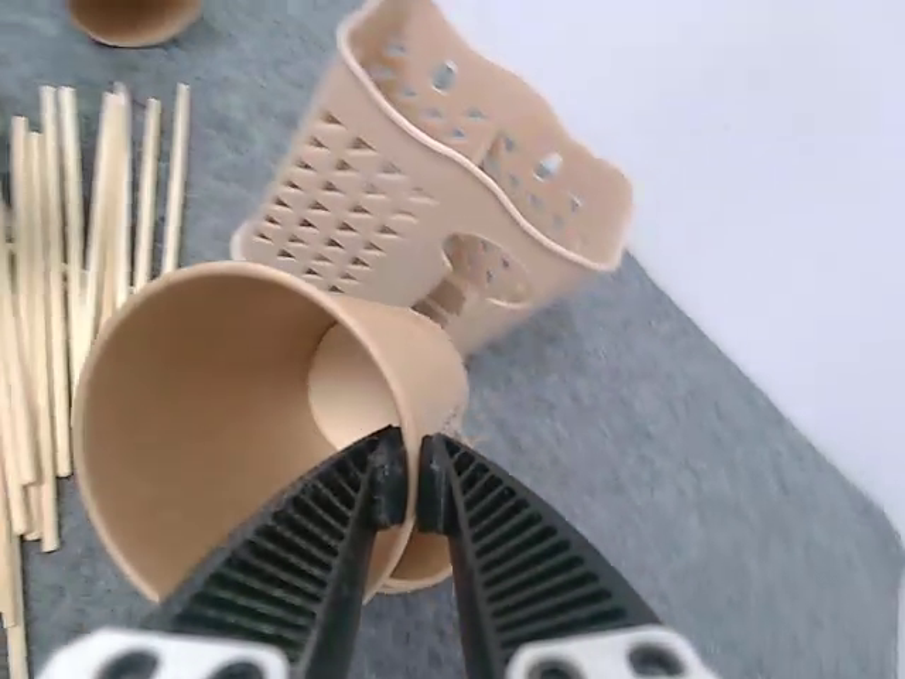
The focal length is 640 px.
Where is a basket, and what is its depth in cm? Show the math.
Location: (434, 191)
Edges: (307, 117), (608, 269)
Size in pixels = √((608 - 307)² + (269 - 117)²) = 337 px
Real size ≈ 13.9 cm
Depth = focal length × real size / size in pixels = 640 × 13.9 / 337 = 26.4 cm
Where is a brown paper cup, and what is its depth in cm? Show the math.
Location: (115, 21)
Edges: (74, 23), (191, 23)
Size in pixels = 191 - 74 = 117 px
Real size ≈ 7.1 cm
Depth = focal length × real size / size in pixels = 640 × 7.1 / 117 = 38.8 cm
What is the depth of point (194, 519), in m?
0.162
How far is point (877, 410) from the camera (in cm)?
57.0
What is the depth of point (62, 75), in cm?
34.1
